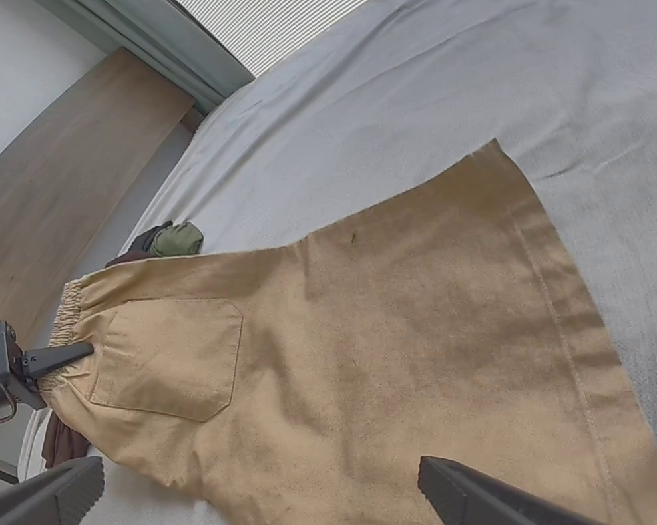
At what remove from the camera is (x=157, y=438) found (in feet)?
0.836

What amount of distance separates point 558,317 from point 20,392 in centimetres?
43.7

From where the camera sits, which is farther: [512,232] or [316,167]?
[316,167]

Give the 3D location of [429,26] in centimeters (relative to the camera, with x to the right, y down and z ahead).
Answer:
(17.2, -37.0, 49.3)

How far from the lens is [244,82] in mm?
1237

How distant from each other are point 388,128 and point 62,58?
134.1 cm

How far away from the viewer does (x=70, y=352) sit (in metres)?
0.276

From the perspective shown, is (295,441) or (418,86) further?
(418,86)

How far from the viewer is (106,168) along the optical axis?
0.961 m

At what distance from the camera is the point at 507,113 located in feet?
0.916

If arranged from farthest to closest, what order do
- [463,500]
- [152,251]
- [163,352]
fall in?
[152,251] > [163,352] > [463,500]

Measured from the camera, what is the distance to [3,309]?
25.06 inches

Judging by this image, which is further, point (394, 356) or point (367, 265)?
point (367, 265)

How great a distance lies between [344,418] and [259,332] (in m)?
0.121

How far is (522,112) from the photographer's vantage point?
0.881 ft

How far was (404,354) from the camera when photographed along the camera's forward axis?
21.6 centimetres

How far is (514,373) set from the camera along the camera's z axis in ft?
0.548

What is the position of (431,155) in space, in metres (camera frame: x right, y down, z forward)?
(0.094, -0.097, 0.310)

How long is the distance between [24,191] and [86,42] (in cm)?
75.9

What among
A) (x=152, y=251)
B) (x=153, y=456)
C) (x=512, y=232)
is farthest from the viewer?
(x=152, y=251)

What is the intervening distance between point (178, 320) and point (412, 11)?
0.681 m

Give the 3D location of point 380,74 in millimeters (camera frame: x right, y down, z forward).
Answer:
(84, -276, 488)

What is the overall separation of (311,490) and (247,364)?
0.132 meters
